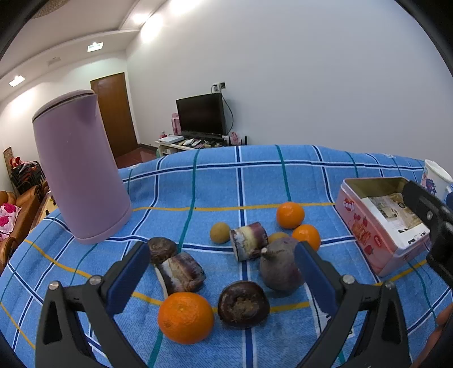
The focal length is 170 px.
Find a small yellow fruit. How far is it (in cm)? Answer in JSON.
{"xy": [219, 233], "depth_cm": 20.4}
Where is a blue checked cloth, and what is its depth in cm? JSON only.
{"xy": [233, 185], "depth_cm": 28.9}
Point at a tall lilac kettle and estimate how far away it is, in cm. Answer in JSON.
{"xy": [78, 161], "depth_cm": 17.4}
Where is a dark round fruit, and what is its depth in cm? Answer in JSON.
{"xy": [243, 307], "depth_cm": 11.5}
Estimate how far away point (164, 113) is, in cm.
256.3
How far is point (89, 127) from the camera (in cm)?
17.8
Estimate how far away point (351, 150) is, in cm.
97.0
